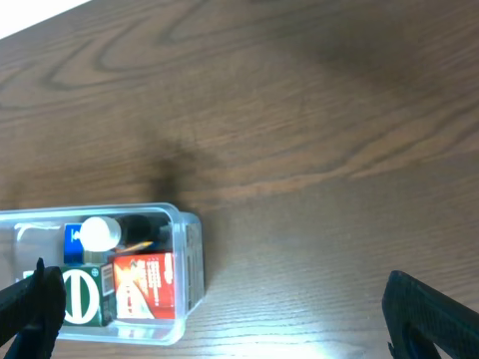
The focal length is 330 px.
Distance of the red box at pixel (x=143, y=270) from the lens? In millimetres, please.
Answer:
Estimated at 339 mm.
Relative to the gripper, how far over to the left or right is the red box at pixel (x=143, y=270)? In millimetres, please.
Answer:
Roughly 85 mm left.
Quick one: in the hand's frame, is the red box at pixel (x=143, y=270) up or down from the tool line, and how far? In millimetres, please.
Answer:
It's 158 mm down in the gripper's frame.
